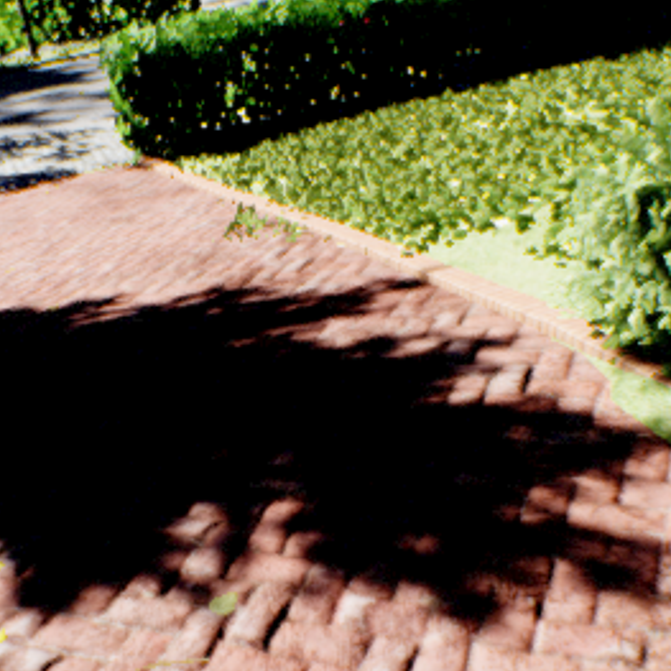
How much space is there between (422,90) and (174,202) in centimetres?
621

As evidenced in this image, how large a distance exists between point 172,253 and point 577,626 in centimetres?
544

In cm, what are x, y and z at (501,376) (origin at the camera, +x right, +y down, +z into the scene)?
(81, 23, 429)

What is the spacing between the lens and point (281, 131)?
13.3m

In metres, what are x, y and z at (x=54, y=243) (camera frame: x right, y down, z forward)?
(-3.01, -0.95, 8.54)

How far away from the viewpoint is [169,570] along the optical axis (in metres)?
3.11

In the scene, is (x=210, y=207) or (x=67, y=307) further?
(x=210, y=207)

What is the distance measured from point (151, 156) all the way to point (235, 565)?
10764mm

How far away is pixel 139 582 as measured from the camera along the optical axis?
305 cm

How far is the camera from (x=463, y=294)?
5.36 m

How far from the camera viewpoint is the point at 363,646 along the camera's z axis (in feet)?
8.77

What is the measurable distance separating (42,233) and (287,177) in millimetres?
2856

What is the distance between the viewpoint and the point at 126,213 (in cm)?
950

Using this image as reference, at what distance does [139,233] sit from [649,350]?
18.2ft

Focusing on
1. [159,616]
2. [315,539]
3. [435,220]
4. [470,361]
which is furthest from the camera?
[435,220]

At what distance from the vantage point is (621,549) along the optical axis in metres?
3.03

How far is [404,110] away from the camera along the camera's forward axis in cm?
1274

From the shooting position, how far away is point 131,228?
340 inches

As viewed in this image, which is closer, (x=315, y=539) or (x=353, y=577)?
(x=353, y=577)

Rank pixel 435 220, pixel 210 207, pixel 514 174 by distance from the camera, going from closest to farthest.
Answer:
pixel 435 220 < pixel 514 174 < pixel 210 207

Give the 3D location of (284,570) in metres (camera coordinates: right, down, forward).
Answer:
(-0.21, 0.91, 3.06)

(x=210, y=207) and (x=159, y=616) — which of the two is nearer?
(x=159, y=616)

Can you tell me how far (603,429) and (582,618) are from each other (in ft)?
3.92
